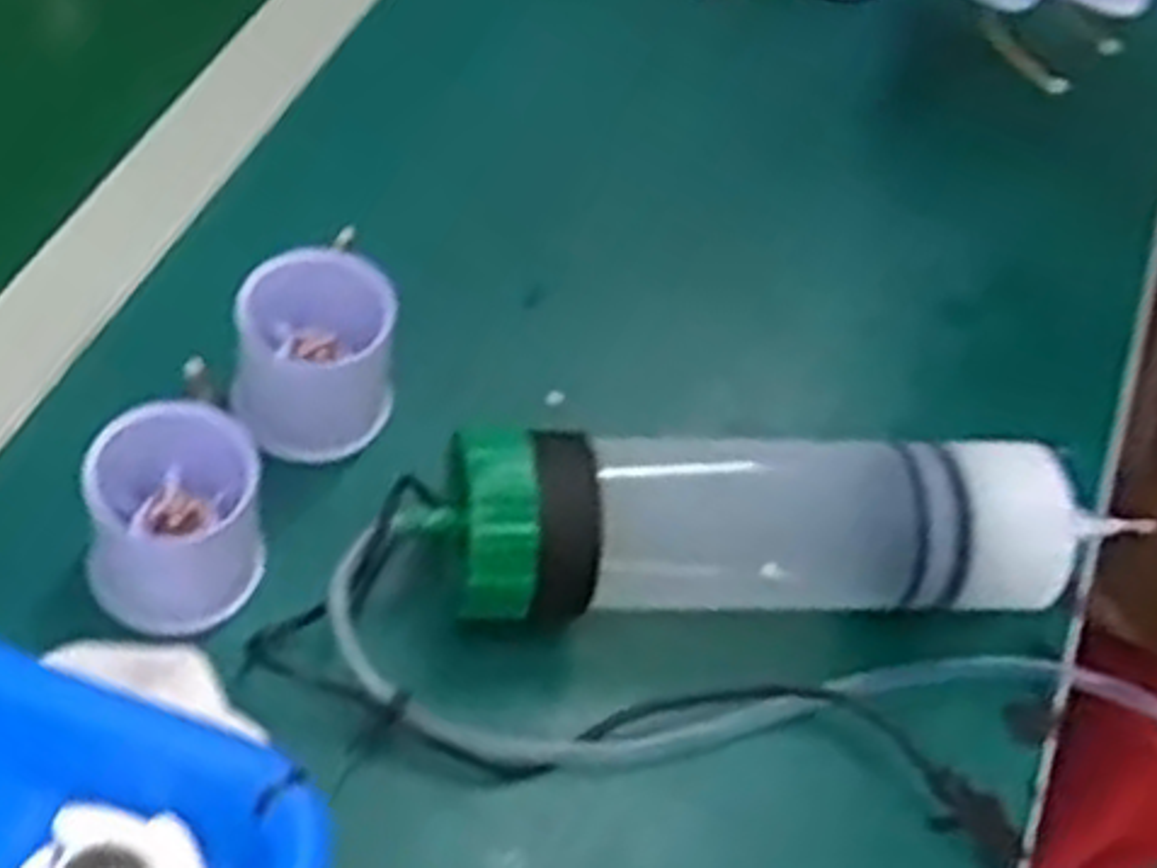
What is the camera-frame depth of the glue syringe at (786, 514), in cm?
50.2
